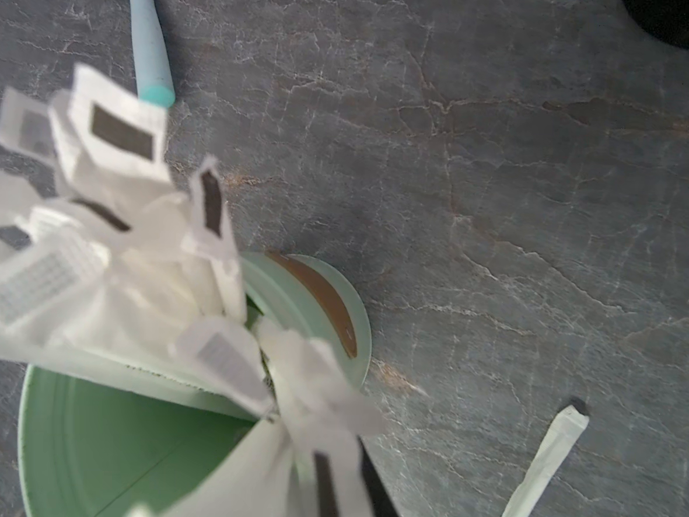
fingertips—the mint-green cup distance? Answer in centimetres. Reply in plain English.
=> Roughly 9.9 cm.
